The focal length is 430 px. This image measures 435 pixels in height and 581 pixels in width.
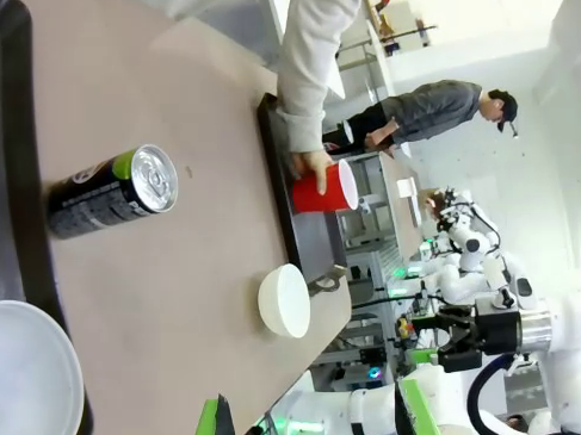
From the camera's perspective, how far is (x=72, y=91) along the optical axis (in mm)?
381

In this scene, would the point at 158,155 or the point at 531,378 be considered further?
the point at 531,378

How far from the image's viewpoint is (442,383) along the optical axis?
32.73 inches

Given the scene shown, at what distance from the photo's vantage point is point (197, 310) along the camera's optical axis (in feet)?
1.635

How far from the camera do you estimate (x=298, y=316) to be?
25.39 inches

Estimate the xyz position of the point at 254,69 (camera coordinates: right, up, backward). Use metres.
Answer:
(-0.070, 0.290, -0.815)

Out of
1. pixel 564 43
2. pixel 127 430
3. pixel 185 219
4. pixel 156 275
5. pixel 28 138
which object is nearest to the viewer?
pixel 28 138

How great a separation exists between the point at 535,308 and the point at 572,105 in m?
3.634

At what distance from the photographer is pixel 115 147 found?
0.426 m

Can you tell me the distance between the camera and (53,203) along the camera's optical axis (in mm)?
322

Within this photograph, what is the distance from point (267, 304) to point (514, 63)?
3825mm

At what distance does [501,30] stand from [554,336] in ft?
12.192

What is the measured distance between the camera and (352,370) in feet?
8.634

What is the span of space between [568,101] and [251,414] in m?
3.998

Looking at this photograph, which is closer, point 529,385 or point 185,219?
point 185,219

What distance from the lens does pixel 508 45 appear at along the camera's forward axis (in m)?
3.338

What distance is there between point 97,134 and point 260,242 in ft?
1.129

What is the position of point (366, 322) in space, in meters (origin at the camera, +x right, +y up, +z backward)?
(0.476, -0.650, -2.610)

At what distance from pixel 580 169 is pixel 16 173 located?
411.7 cm

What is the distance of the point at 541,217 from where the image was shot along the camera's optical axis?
146.19 inches

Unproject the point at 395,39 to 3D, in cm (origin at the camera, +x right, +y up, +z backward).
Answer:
(96.0, 164.9, -369.9)

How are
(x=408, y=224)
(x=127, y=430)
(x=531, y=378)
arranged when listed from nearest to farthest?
(x=127, y=430) < (x=408, y=224) < (x=531, y=378)

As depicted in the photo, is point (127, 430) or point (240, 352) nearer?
point (127, 430)
